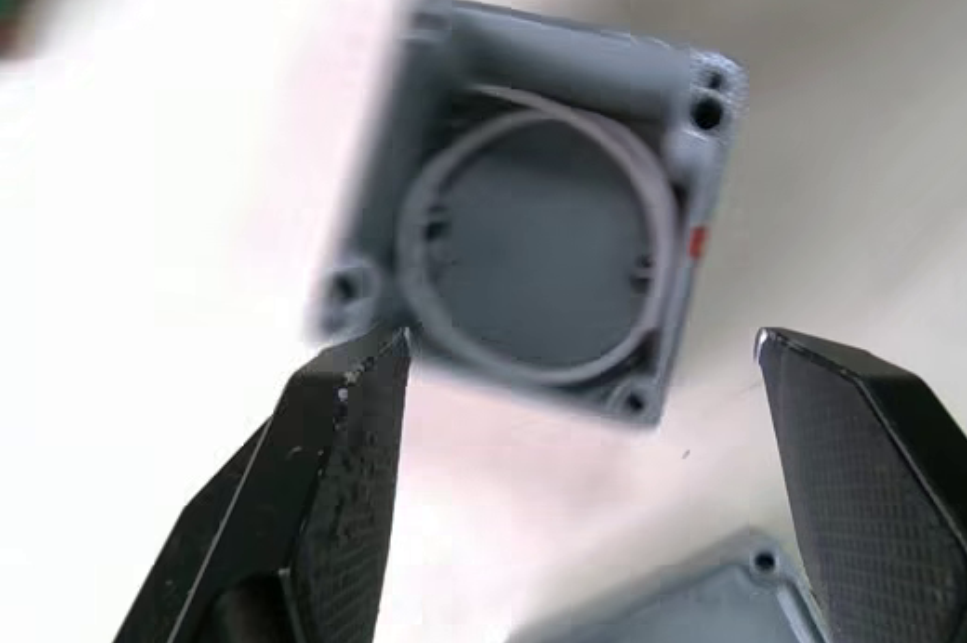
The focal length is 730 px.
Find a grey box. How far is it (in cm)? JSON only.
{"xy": [534, 119], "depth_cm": 15.9}
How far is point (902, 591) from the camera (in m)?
0.066
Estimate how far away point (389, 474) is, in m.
0.086
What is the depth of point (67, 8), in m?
0.204
